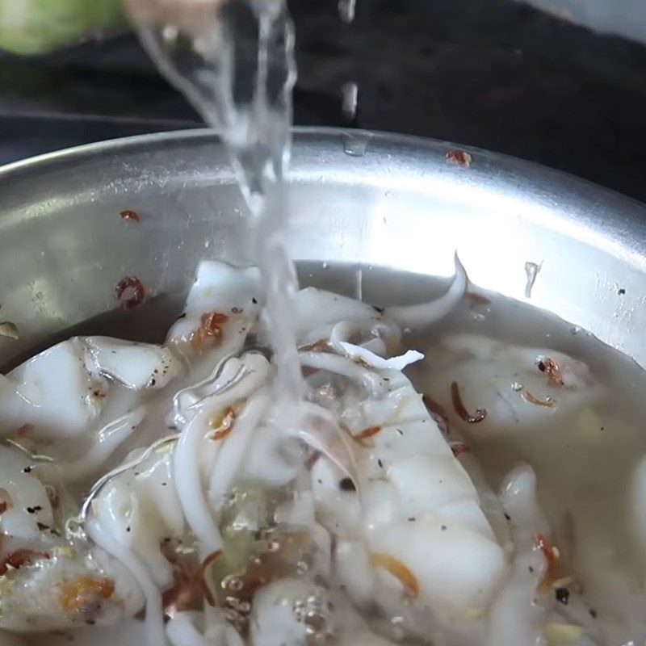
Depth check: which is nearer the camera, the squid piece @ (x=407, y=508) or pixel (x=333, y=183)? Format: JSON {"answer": "squid piece @ (x=407, y=508)"}
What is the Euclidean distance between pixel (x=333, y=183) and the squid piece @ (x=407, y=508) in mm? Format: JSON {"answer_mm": 107}
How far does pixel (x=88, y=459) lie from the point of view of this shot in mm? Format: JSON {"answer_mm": 335}
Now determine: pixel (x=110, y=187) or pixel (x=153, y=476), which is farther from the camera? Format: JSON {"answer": "pixel (x=110, y=187)"}
